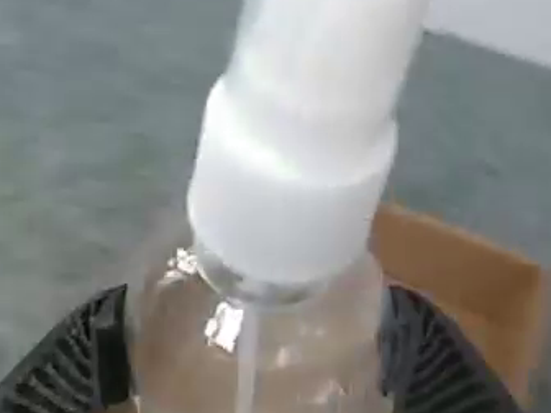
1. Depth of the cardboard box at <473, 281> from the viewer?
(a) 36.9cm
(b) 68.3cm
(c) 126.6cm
(a) 36.9cm
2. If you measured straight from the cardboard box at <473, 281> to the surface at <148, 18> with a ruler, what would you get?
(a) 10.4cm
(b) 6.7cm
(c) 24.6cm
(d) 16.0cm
(c) 24.6cm
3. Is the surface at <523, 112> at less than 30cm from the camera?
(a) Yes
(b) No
(b) No
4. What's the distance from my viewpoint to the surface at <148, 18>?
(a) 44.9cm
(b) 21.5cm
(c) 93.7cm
(a) 44.9cm
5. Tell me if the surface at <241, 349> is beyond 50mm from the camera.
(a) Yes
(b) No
(a) Yes
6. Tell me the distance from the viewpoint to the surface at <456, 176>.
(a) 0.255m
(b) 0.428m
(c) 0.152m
(b) 0.428m
